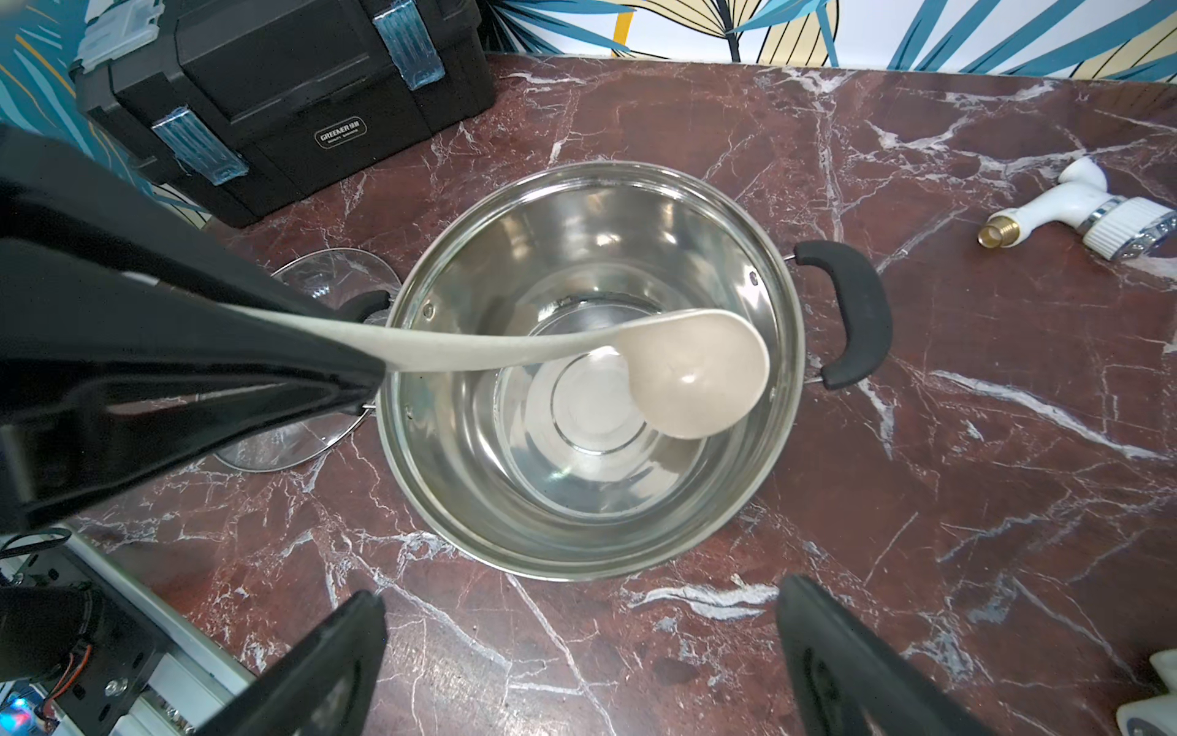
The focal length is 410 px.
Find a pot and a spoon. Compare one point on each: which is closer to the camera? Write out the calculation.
Pot: pixel (529, 461), depth: about 34.6 cm
Spoon: pixel (696, 354), depth: about 25.1 cm
Compare the depths: 25.1 < 34.6
Closer: spoon
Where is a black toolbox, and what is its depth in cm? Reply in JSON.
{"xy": [271, 95], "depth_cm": 44.7}
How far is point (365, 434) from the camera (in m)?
0.391
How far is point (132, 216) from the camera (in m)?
0.090
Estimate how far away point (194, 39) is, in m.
0.406
